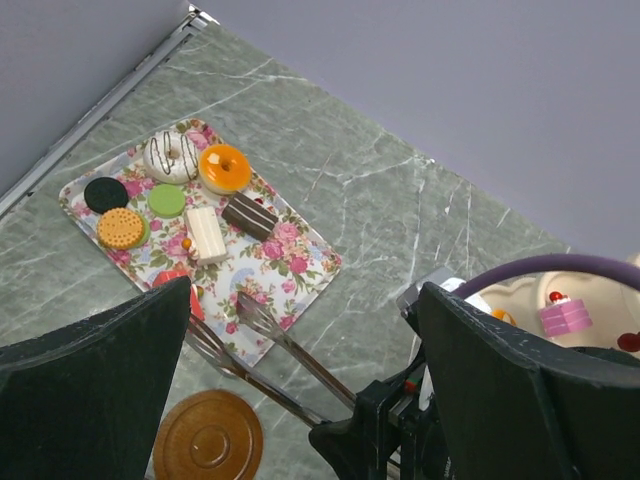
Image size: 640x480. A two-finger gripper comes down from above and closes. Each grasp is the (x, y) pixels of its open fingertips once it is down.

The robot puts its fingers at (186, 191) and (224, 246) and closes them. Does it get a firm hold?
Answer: No

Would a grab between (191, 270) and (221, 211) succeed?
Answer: No

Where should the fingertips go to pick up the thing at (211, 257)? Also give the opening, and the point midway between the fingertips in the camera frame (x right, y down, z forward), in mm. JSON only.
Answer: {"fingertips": [[170, 248], [226, 235]], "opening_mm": 69, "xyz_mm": [-146, -1, 480]}

